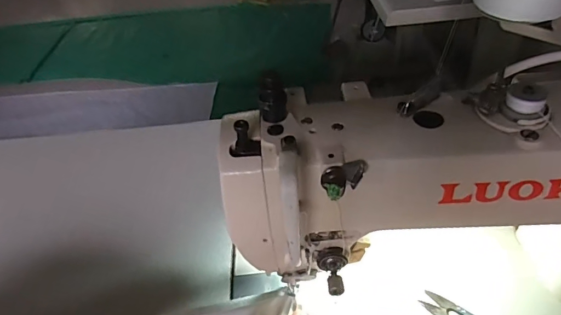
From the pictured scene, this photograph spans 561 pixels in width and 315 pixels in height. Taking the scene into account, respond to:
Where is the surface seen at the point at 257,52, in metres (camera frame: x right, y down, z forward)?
(-0.120, -0.588, 2.391)

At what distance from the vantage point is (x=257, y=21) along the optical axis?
2692 mm

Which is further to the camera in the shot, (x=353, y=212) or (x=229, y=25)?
(x=229, y=25)

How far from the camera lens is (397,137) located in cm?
28.2

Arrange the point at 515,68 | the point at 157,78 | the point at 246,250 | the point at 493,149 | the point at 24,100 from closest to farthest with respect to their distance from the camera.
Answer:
the point at 493,149 < the point at 246,250 < the point at 515,68 < the point at 24,100 < the point at 157,78

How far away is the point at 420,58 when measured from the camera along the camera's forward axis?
2061 millimetres

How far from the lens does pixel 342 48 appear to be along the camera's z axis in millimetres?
2303

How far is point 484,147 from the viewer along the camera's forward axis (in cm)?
27.0

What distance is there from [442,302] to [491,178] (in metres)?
0.196

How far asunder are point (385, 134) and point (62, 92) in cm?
228.2

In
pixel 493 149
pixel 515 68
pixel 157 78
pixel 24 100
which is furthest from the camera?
pixel 157 78

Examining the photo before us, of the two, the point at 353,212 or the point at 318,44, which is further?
the point at 318,44

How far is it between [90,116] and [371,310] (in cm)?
220.2

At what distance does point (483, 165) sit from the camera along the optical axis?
0.889ft

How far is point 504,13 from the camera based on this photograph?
709 mm

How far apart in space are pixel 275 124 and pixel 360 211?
3.39 inches

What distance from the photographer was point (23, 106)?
215.2cm

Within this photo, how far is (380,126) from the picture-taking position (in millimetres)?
290

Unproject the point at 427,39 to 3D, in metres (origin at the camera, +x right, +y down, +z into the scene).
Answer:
(0.709, -0.568, 2.001)

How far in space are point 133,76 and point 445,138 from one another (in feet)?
8.295

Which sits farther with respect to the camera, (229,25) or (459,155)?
(229,25)

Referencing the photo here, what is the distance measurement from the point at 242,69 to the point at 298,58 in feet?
1.032

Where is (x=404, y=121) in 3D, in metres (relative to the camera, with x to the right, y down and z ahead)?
(0.087, -0.026, 0.292)
